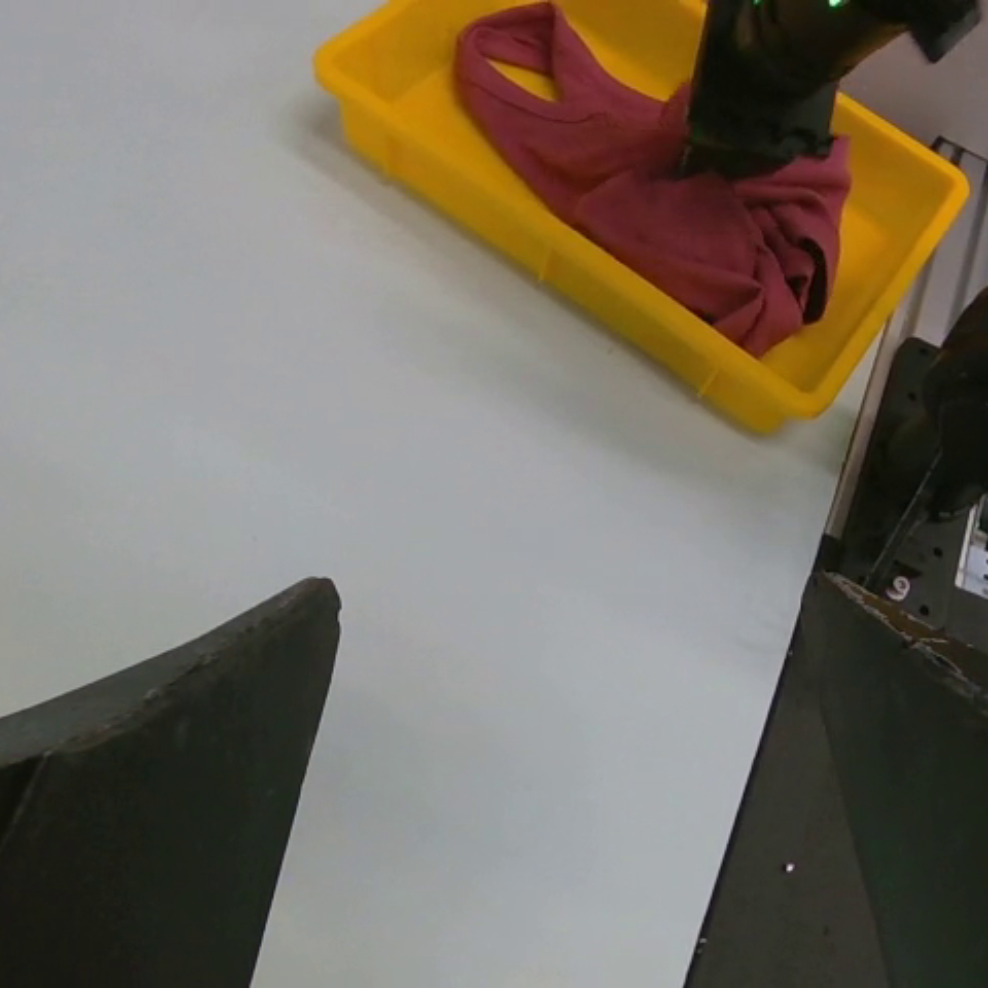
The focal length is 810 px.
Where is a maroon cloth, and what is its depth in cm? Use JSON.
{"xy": [742, 252], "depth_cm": 48.1}
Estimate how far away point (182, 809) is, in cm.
9.1
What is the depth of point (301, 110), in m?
0.537
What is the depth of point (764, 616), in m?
0.457
